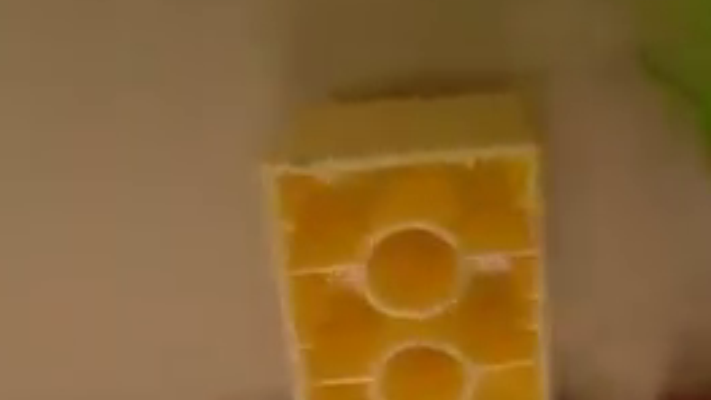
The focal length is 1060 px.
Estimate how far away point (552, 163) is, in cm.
14.8
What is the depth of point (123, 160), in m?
0.15
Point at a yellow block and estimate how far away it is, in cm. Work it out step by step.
Location: (414, 298)
Edge pixels: (287, 307), (543, 288)
Span in the image = sqrt((543 - 287)^2 + (307 - 288)^2) = 257 px
Physical span: about 3.2 cm
Distance = focal length * physical span / span in the image = 1060 * 3.2 / 257 = 13.2 cm
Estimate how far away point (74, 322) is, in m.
0.15
